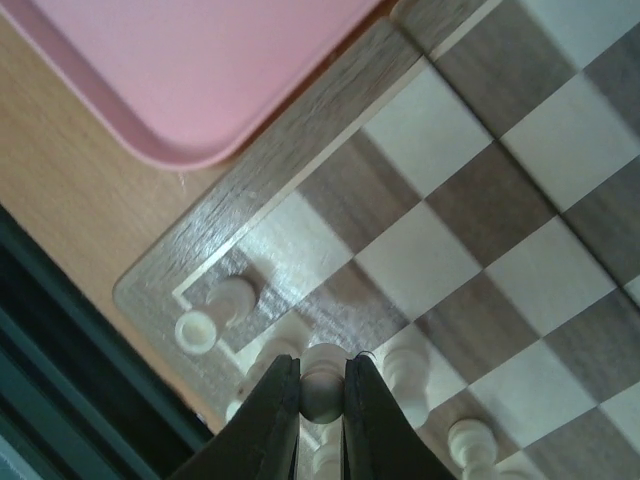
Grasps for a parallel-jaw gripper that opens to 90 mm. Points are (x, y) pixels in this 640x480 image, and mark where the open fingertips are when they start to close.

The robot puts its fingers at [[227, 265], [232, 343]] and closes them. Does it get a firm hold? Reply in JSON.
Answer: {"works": true}

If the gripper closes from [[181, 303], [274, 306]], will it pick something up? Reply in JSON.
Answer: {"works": true}

